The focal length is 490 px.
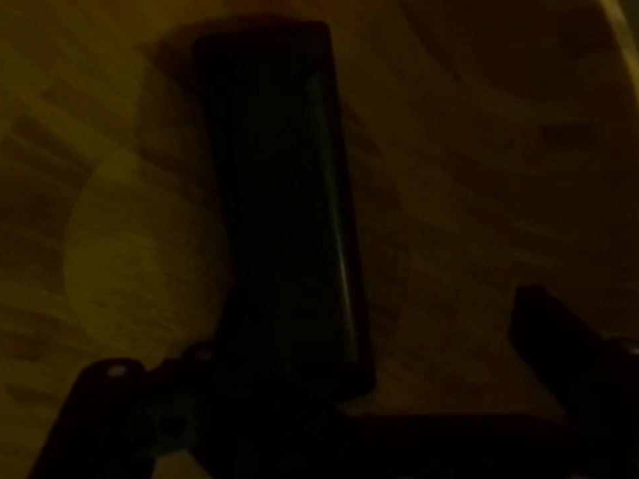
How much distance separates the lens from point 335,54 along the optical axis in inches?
8.51

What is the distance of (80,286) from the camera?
0.682ft

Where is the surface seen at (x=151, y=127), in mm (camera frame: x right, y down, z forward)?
(-74, -50, 213)

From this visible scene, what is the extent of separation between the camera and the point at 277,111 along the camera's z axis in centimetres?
19.3

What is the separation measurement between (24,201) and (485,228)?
199 mm

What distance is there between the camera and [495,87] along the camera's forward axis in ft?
0.669

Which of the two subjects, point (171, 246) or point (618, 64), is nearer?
point (618, 64)

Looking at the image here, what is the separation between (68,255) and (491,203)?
0.190 metres

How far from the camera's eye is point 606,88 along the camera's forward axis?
6.95 inches

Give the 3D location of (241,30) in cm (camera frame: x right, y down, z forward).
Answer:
(-3.0, -8.1, 18.8)

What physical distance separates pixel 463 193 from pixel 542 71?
64 mm

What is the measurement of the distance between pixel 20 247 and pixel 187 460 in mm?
113

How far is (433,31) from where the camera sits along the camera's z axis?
0.661 feet

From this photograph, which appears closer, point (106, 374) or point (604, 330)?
point (106, 374)

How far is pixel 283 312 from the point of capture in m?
0.213

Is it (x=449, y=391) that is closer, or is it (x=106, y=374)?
(x=106, y=374)

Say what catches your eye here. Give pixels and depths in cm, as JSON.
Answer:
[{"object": "black remote", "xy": [284, 199], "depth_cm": 20.1}]

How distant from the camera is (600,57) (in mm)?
172
